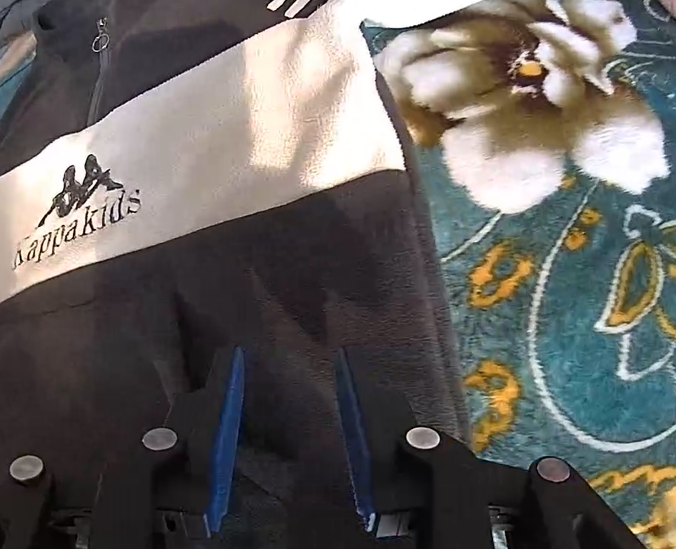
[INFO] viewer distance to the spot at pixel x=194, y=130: 0.22 meters
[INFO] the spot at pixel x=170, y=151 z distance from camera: 0.22 meters
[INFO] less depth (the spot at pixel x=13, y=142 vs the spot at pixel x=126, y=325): the spot at pixel x=126, y=325
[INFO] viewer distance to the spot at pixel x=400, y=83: 0.20 meters
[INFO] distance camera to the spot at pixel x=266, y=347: 0.16 meters
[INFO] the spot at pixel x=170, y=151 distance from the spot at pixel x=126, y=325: 0.10 meters
